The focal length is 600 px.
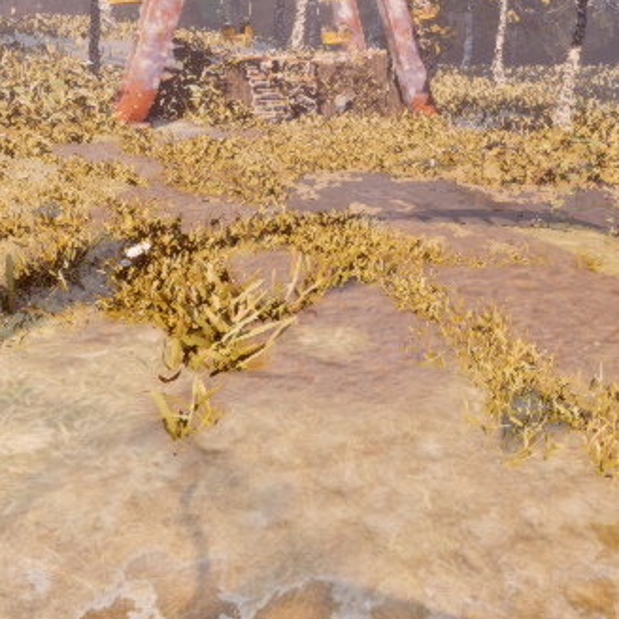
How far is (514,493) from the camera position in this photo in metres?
5.58

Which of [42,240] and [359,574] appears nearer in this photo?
[359,574]

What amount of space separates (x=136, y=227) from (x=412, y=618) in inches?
385

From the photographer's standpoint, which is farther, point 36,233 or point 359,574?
point 36,233

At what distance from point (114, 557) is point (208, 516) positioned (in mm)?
778

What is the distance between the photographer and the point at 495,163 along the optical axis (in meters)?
22.1

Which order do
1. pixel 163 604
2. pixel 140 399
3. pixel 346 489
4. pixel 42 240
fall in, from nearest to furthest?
pixel 163 604, pixel 346 489, pixel 140 399, pixel 42 240

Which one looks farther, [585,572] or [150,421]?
[150,421]

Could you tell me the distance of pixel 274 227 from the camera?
43.8ft

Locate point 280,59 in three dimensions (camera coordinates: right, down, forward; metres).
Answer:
(-1.42, -13.10, 31.01)

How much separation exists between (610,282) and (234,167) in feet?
40.0

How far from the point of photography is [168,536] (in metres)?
5.31

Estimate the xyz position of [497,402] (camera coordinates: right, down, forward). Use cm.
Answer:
(216, 105, 675)

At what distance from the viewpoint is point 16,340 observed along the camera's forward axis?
828 centimetres

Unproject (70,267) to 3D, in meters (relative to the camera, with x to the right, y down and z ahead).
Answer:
(-3.79, -0.73, 10.26)

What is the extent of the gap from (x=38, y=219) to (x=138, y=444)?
835cm

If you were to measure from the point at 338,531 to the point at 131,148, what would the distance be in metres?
18.5

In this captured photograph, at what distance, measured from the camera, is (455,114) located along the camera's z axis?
3435 cm

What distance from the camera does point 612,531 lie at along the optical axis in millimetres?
5188

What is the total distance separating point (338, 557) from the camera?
5032 millimetres

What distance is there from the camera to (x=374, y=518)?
17.7ft

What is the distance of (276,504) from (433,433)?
6.24 feet

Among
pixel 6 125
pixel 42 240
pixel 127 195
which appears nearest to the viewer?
pixel 42 240
